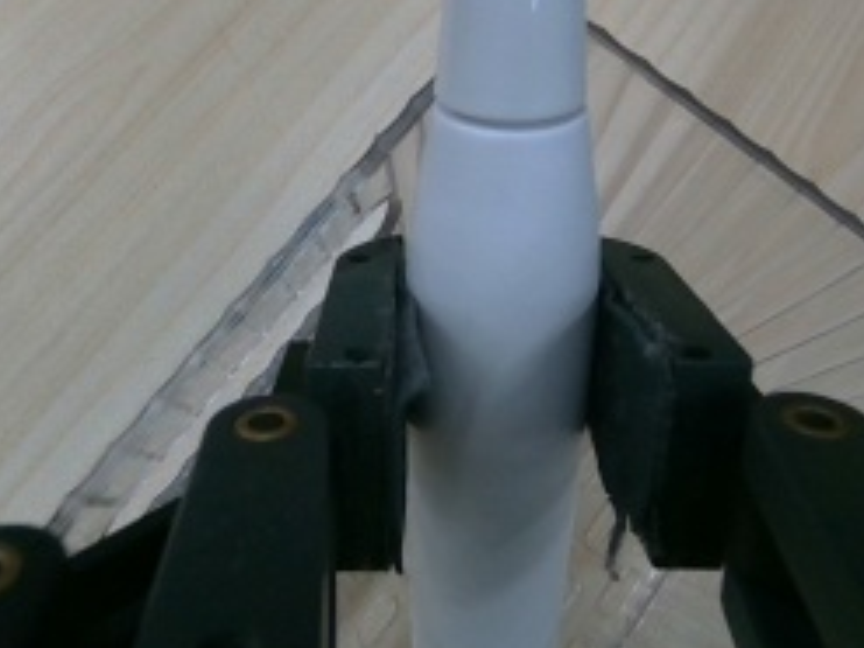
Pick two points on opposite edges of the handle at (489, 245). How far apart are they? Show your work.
Real size ≈ 2.2 cm
Edges: (407, 245), (596, 245)
Apparent size = 596 - 407 = 189 px
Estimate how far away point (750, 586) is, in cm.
7.1
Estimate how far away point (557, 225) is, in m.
0.083
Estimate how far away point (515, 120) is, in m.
0.078
